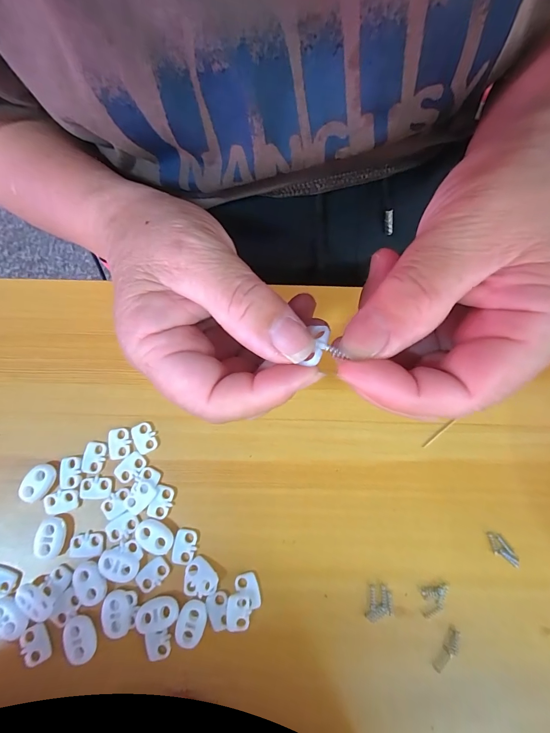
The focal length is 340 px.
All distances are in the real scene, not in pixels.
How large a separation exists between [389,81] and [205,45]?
3.43 inches

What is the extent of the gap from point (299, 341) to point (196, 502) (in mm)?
132

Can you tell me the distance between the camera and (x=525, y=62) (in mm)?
189

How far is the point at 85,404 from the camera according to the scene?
21.2 cm

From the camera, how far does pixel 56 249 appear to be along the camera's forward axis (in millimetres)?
832

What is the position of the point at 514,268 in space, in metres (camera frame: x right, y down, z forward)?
(0.075, -0.031, 0.105)

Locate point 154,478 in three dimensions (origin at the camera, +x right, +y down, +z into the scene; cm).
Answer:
(-7.2, 6.7, 20.0)

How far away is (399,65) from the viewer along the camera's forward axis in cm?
15.7

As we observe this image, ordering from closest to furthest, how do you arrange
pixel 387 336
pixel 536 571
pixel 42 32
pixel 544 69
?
pixel 387 336 < pixel 42 32 < pixel 544 69 < pixel 536 571

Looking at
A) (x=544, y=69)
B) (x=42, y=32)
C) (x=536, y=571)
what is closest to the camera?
(x=42, y=32)

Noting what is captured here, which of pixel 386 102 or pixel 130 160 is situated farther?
pixel 130 160

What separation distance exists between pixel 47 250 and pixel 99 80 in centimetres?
85.7

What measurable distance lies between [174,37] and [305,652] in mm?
301

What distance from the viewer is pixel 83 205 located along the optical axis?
16.5cm

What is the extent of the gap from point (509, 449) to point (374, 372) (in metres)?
0.158

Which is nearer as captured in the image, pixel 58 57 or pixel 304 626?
pixel 58 57

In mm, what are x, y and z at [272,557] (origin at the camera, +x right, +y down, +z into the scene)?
(-2, 110, 194)

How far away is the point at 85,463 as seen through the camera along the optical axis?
0.201 meters

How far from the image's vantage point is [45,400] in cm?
21.3

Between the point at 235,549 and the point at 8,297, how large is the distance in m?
0.221

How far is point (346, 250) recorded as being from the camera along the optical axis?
0.250 meters

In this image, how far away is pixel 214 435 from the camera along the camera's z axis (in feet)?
0.680
